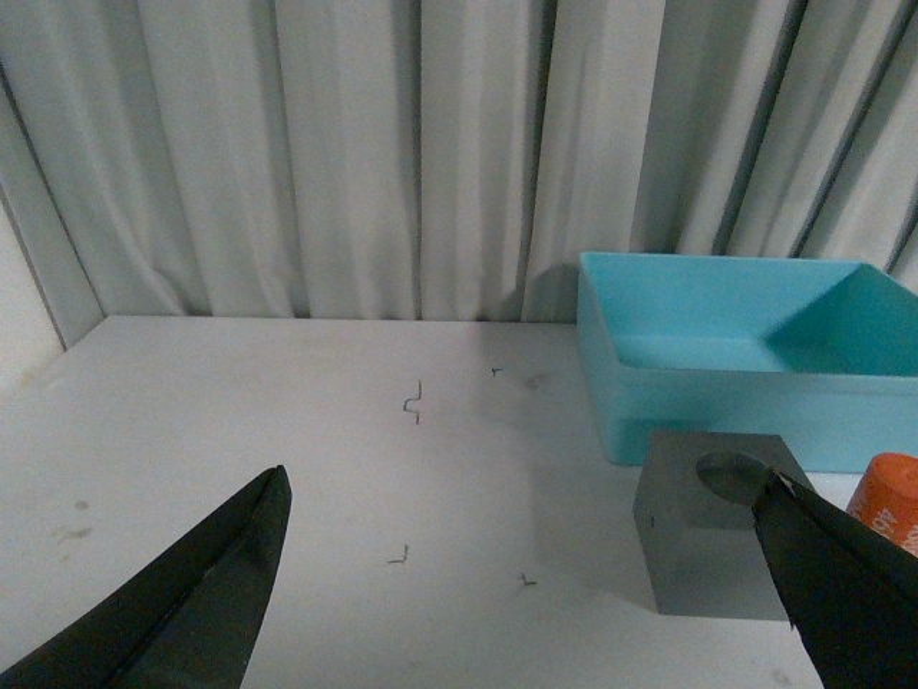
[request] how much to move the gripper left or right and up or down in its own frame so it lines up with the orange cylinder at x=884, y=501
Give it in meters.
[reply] right by 0.258 meters, down by 0.189 meters
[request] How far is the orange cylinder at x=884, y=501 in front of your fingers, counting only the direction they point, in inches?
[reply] about 7.2 inches
